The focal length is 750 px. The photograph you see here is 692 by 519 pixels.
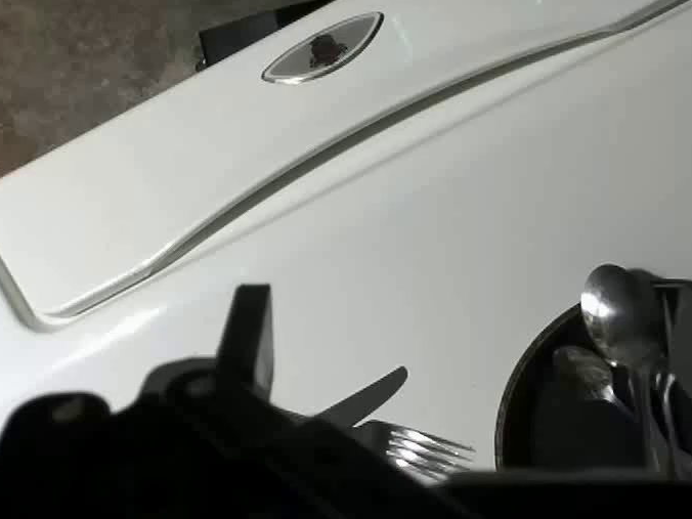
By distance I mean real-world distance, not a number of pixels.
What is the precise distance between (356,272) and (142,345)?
14.7 cm

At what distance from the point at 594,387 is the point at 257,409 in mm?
411

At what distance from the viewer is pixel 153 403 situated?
0.12m

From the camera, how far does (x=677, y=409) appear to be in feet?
1.57

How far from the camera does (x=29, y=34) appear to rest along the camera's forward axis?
1387 mm

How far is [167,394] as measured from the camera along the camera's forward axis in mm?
115

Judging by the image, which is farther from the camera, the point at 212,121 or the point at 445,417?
the point at 212,121

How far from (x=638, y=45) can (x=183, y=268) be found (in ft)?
1.07

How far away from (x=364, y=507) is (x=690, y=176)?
449mm

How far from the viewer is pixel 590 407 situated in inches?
19.01

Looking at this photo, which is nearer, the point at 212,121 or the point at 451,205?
the point at 451,205

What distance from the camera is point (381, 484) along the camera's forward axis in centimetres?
8.9

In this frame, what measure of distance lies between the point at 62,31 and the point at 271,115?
1.03 metres

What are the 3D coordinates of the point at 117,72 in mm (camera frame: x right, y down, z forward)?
(-428, -351, 1384)

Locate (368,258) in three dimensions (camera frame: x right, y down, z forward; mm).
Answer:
(14, -1, 481)

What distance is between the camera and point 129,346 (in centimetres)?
49.0

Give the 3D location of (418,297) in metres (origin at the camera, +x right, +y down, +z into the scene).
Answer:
(0.046, 0.024, 0.481)

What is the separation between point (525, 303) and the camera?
0.48 m

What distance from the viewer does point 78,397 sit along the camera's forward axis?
11.3cm

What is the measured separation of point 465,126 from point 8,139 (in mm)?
1175
